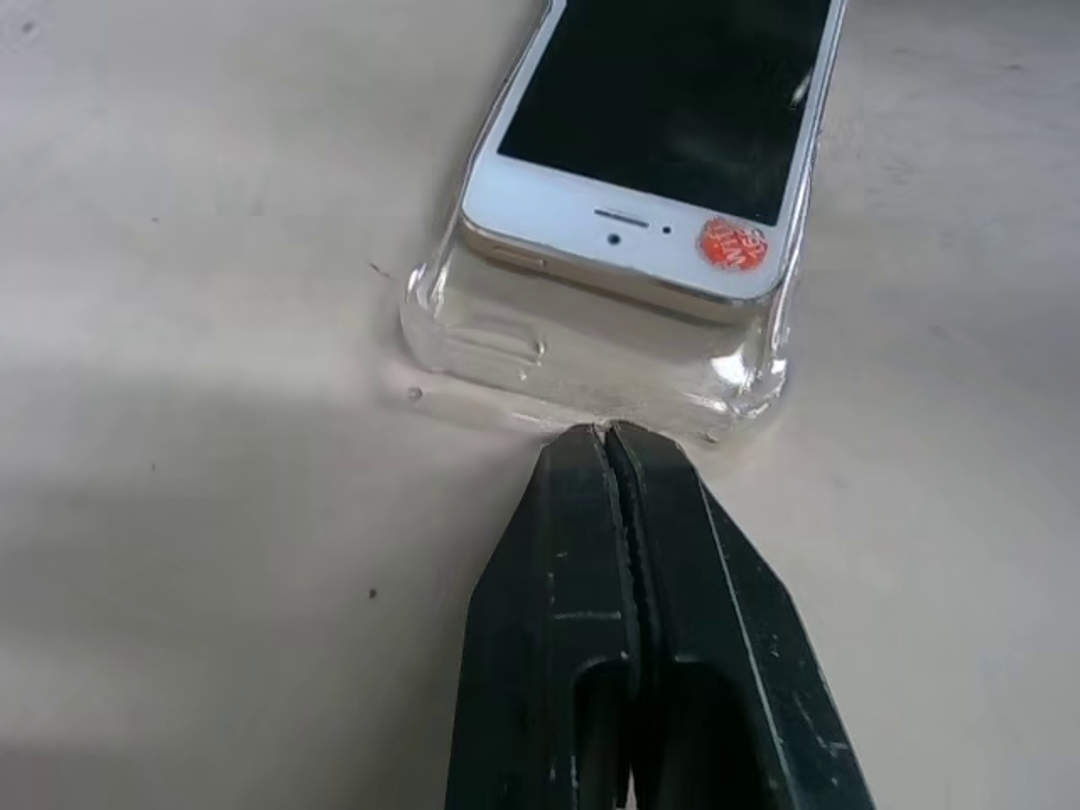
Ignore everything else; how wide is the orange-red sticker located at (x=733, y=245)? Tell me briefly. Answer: Width-wise, the orange-red sticker located at (x=733, y=245) comes in at 1.1 centimeters.
